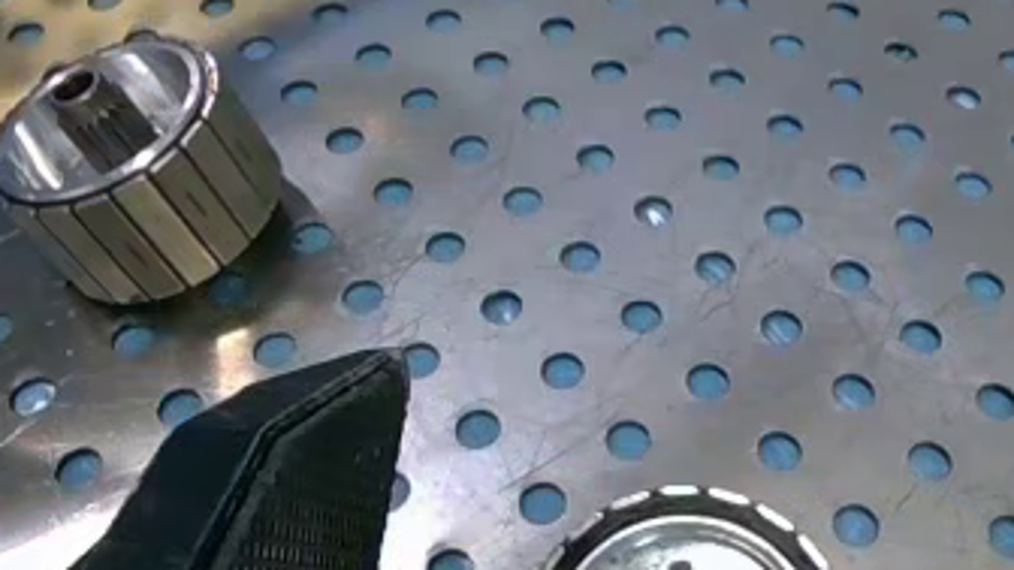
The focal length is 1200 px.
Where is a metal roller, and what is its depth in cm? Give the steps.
Position in the image: (131, 164)
Endpoints: (63, 63), (207, 279)
Size in pixels = sqrt((207 - 63)^2 + (279 - 63)^2) = 260 px
Actual size ≈ 3.8 cm
Depth = focal length * actual size / size in pixels = 1200 * 3.8 / 260 = 17.5 cm
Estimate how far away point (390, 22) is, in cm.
22.4
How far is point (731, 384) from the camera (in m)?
0.177
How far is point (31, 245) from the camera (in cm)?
18.9
